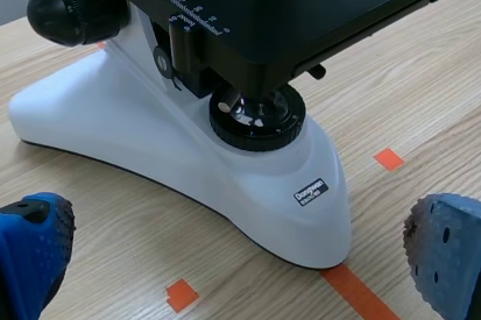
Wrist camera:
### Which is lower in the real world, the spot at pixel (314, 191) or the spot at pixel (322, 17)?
spot at pixel (314, 191)

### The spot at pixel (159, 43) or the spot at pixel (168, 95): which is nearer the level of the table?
spot at pixel (168, 95)

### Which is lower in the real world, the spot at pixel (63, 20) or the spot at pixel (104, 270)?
spot at pixel (104, 270)

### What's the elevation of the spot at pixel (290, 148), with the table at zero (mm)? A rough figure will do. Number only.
71

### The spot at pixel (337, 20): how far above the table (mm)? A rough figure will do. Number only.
183

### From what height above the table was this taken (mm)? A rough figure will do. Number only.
296

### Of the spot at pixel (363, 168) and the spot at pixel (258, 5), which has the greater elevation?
spot at pixel (258, 5)

